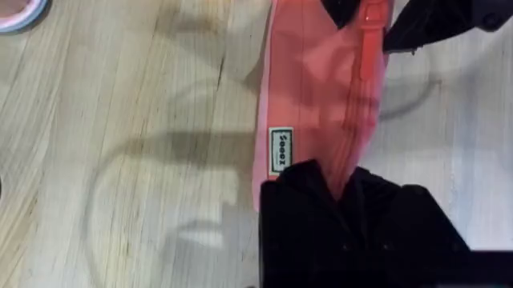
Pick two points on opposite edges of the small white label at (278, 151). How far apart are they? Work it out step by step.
True size ~ 1.7 cm
Edges: (269, 151), (292, 151)
Size in pixels = 292 - 269 = 23 px
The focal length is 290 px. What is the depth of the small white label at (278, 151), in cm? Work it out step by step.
Depth = focal length * true size / size in pixels = 290 * 1.7 / 23 = 21.4 cm
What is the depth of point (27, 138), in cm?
25.3
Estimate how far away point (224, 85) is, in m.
0.27
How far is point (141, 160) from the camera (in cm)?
25.7
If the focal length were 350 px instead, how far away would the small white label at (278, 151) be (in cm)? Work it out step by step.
Depth = focal length * true size / size in pixels = 350 * 1.7 / 23 = 25.9 cm
